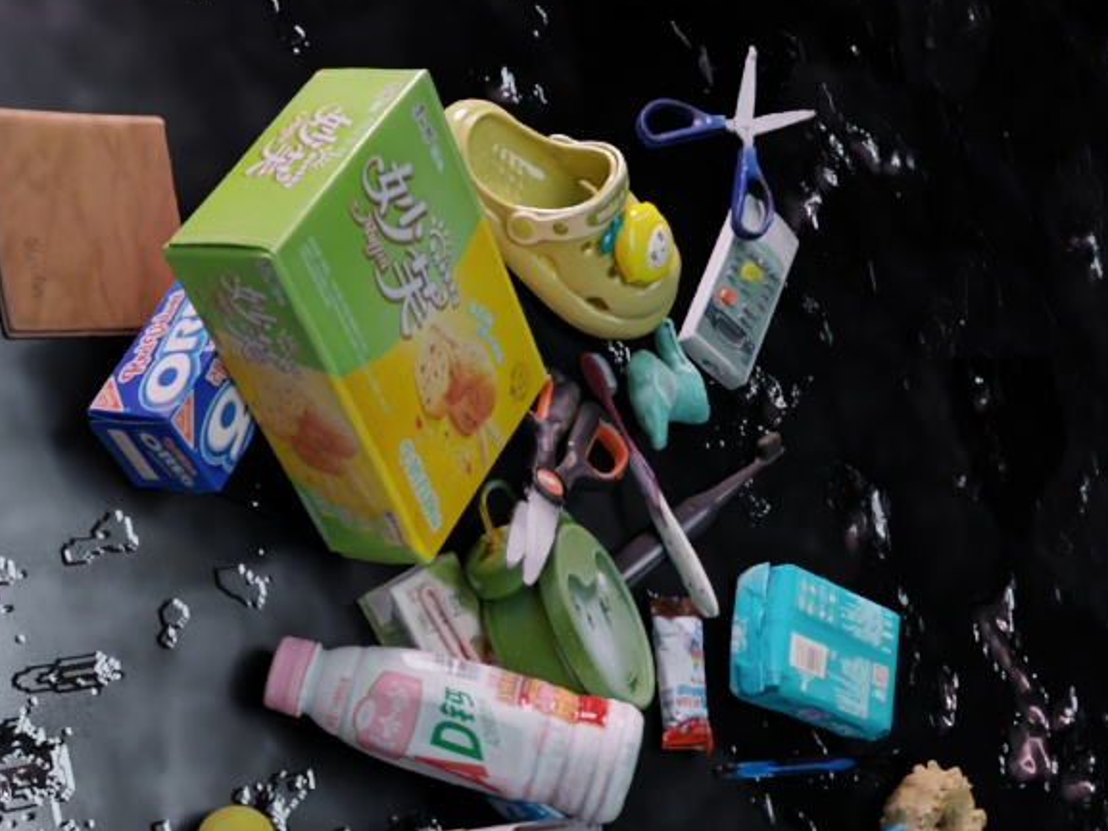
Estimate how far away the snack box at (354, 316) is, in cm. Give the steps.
Edge pixels: (276, 116), (480, 488)
Physical size parallel to the image plane ≈ 22.2 cm
Apparent size = √((480 - 276)² + (488 - 116)²) = 424 px
Focal length ≈ 1760 px
Distance from the camera = focal length · physical size / apparent size = 1760 · 22.2 / 424 = 92.2 cm
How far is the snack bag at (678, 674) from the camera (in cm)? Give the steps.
Edge pixels: (674, 597), (688, 750)
Physical size parallel to the image plane ≈ 9.8 cm
Apparent size = √((688 - 674)² + (750 - 597)²) = 154 px
Distance from the camera = focal length · physical size / apparent size = 1760 · 9.8 / 154 = 112.0 cm
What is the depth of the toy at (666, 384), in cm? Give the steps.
Edge pixels: (653, 333), (705, 423)
Physical size parallel to the image plane ≈ 6.8 cm
Apparent size = √((705 - 653)² + (423 - 333)²) = 104 px
Distance from the camera = focal length · physical size / apparent size = 1760 · 6.8 / 104 = 115.1 cm
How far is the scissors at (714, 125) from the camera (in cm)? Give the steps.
Edge pixels: (644, 107), (767, 232)
Physical size parallel to the image plane ≈ 12.1 cm
Apparent size = √((767 - 644)² + (232 - 107)²) = 175 px
Distance from the camera = focal length · physical size / apparent size = 1760 · 12.1 / 175 = 121.7 cm
